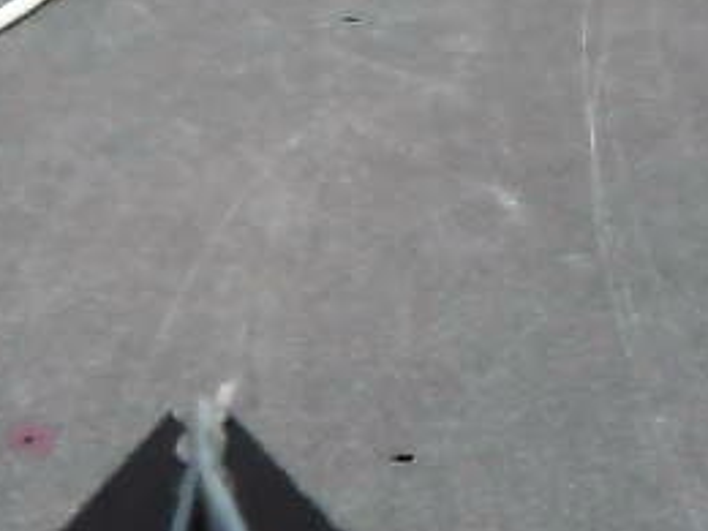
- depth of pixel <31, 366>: 0.31 metres.
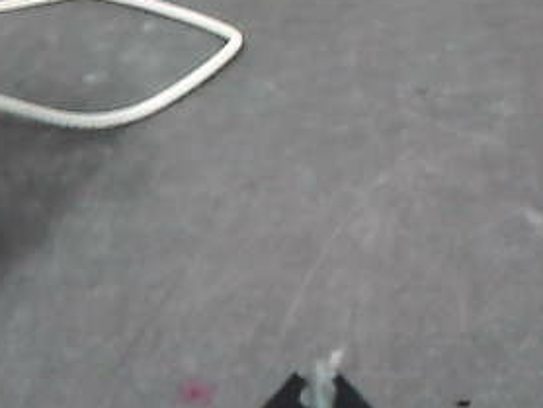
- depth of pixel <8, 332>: 0.32 metres.
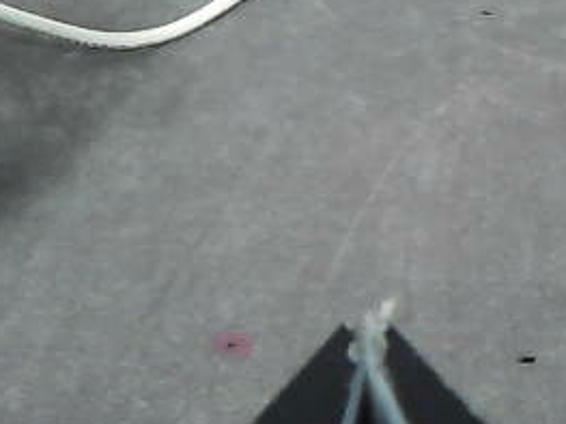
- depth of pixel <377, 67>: 0.43 metres.
